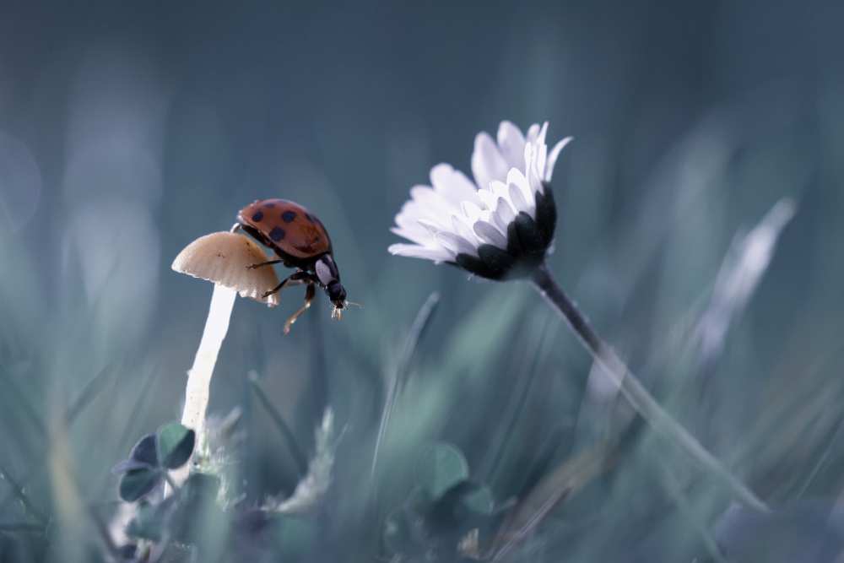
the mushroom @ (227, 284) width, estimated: 0.6 centimeters.
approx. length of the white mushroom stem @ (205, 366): 1.1 centimeters.
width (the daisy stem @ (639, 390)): 0.1 centimeters.
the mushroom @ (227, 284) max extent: 1.4 centimeters.
